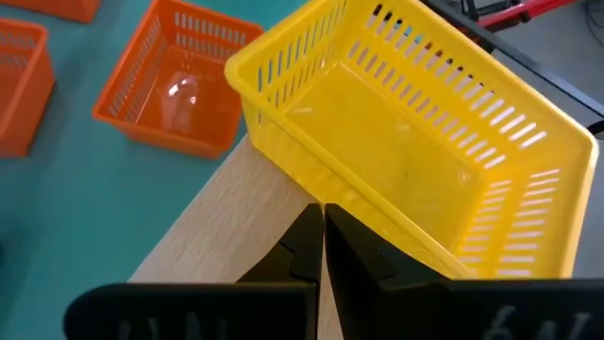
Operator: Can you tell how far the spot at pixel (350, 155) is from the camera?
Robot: 195 millimetres.
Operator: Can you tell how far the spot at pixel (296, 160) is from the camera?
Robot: 143 millimetres.
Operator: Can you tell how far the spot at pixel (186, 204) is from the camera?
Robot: 285 millimetres.
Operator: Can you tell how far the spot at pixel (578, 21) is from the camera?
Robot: 2286 millimetres.
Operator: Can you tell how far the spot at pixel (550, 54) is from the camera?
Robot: 2036 millimetres.
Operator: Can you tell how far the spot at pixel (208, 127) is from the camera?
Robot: 320 millimetres.
